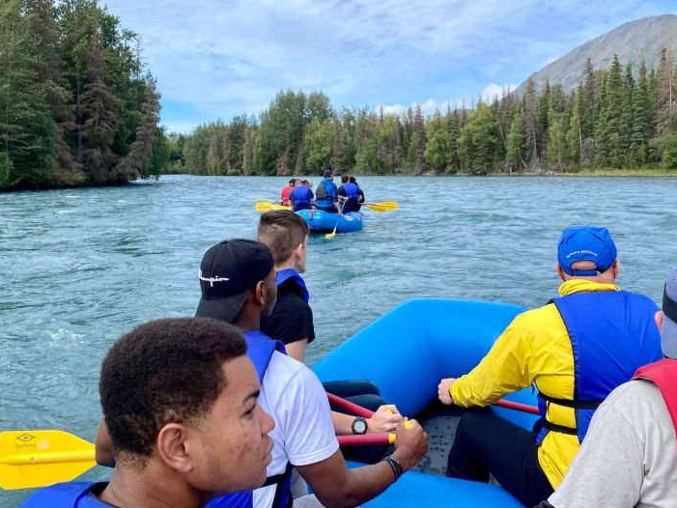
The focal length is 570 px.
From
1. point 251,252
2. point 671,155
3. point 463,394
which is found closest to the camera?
point 251,252

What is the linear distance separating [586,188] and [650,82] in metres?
29.9

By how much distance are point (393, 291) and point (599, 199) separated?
16.2m

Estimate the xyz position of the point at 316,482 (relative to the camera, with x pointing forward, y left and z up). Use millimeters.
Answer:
(1389, 52, -543)

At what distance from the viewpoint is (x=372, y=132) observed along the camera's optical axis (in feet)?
232

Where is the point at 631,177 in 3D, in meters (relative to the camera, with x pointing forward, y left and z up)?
(41.44, -21.37, 5.61)

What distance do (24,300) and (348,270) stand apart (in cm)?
417

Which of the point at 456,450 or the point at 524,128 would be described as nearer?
the point at 456,450

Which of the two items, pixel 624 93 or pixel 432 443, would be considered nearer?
pixel 432 443

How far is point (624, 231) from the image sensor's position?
12.0m

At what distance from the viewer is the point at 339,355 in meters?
2.95

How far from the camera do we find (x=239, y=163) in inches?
3106

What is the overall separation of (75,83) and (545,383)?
33.6m

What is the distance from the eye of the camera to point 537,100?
5835 cm

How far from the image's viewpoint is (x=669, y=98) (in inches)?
1920

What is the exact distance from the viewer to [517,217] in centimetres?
1511

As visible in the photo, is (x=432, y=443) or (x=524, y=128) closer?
(x=432, y=443)

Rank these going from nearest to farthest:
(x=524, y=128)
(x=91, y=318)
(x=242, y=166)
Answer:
(x=91, y=318) < (x=524, y=128) < (x=242, y=166)

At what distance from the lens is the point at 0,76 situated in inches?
913

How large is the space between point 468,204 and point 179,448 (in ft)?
64.5

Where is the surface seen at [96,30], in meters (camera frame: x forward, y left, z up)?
(31.21, 13.26, 12.24)

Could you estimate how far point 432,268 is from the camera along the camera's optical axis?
8696mm

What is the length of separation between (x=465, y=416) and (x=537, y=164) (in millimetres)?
55439
